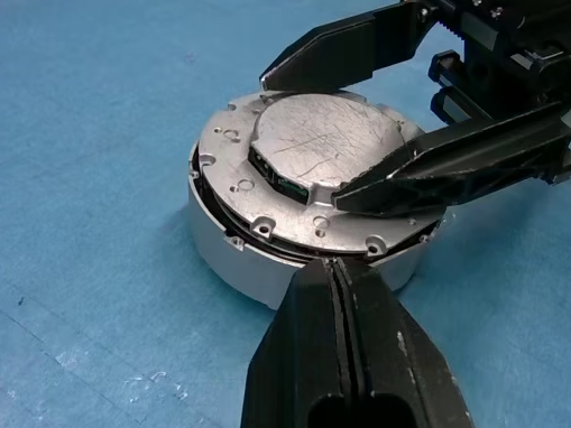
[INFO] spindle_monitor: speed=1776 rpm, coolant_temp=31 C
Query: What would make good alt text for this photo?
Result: Black mechanical gripper fingers around a round silver metal device on a blue surface.
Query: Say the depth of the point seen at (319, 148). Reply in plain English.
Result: 0.146 meters, roughly.
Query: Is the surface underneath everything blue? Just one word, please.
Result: Yes
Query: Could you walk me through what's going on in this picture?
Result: A round, silver metal device sits on a blue surface, with a scuffed raised plate on its top. Black gripper fingers reach in from the right over the top of it, and another dark, pointed piece juts up from the bottom edge of the view.
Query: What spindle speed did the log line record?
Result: 1776 rpm
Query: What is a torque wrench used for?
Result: Tightening fasteners to a set torque
